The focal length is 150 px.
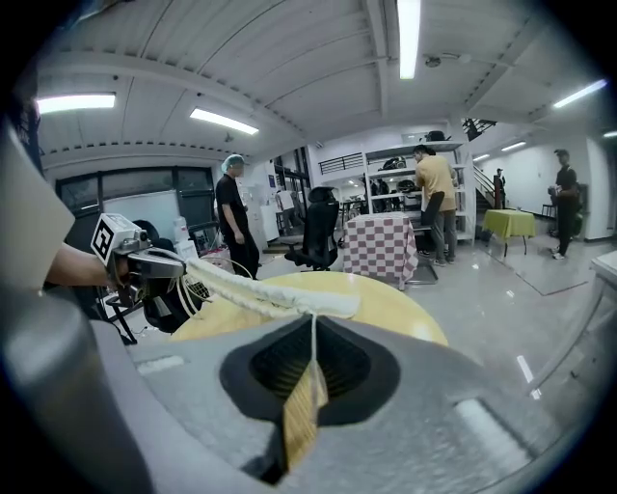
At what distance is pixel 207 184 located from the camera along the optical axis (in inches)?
127.97

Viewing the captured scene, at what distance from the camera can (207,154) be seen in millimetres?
2795

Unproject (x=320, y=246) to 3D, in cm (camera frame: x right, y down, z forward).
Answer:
(9.4, 3.8, 155.8)

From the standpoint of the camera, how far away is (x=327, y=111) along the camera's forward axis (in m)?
2.389

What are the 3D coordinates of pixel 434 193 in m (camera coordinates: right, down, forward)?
(1.413, -0.571, 1.347)

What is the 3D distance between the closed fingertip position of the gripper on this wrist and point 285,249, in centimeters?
357.3

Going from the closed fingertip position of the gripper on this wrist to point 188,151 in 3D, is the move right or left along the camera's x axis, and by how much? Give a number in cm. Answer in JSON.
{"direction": "left", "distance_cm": 275.3}

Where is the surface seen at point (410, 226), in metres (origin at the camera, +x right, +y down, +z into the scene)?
(0.877, -0.149, 1.156)

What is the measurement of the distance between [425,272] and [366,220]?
1.100 m

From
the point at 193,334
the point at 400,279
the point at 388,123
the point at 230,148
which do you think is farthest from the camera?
the point at 230,148

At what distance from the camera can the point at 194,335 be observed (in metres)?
0.265

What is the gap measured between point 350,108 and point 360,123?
0.494m

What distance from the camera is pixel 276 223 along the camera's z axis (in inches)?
171.82

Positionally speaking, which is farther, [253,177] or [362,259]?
[253,177]

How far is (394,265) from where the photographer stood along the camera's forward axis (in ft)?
4.342

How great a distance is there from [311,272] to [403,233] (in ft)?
3.598

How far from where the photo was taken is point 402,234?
1216 millimetres

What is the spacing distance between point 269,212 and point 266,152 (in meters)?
1.773

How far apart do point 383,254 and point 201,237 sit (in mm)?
3976

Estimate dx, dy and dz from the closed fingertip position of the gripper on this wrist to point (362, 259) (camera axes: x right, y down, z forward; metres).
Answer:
(0.531, 0.116, 1.366)

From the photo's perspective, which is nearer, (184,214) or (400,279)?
(400,279)

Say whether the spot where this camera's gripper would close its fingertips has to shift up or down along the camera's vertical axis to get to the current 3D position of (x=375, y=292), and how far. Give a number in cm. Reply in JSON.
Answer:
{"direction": "down", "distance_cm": 7.4}

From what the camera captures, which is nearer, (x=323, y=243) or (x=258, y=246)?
(x=323, y=243)

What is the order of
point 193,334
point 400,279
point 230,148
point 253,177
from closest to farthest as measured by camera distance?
point 193,334, point 400,279, point 230,148, point 253,177

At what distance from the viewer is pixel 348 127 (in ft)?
9.355

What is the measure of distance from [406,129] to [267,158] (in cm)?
691.2

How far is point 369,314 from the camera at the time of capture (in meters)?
0.280
